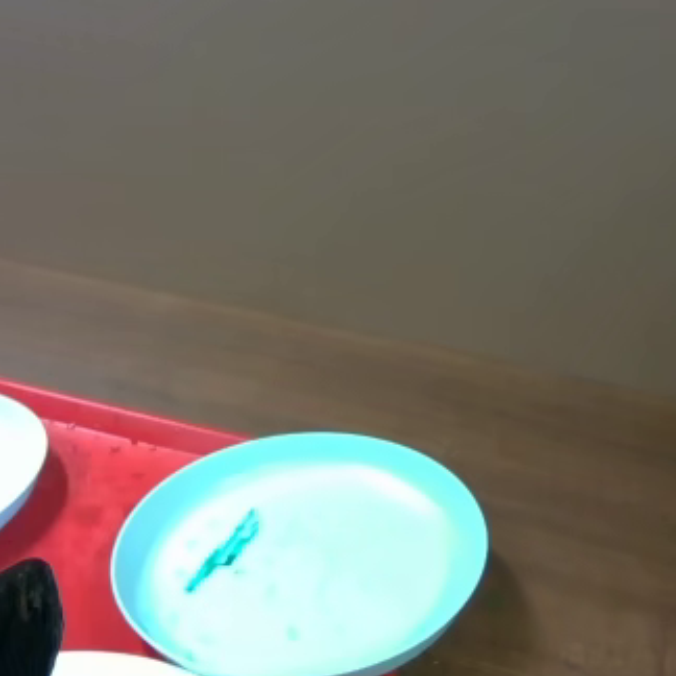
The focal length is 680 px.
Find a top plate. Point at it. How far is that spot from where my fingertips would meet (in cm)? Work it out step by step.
Where the fingertips would meet: pixel (384, 594), depth: about 9.5 cm
Top plate: pixel (297, 568), depth: about 34.1 cm
Ahead = object depth - fingertip depth = 34.1 - 9.5 = 24.6 cm
Right of the fingertips: about -4.5 cm
Down from the fingertips: about 7.8 cm
Distance = sqrt(ahead^2 + right^2 + down^2) = sqrt(24.6^2 + (-4.5)^2 + 7.8^2) = 26.2 cm
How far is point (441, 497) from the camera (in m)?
0.380
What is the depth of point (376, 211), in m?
0.605
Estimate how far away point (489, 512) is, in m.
0.422
